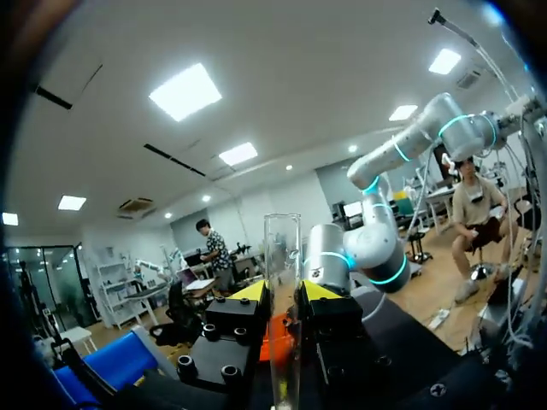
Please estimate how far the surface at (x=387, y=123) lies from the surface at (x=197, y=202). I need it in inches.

Around 214.7 in.

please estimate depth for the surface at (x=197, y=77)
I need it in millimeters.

Around 1138 mm.

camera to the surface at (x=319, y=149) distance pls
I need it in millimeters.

Around 3916 mm.

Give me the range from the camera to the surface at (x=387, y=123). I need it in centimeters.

Around 351.8 cm.

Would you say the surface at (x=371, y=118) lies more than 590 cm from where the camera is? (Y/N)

N.

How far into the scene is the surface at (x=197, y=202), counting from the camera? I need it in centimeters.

Around 471.6 cm.

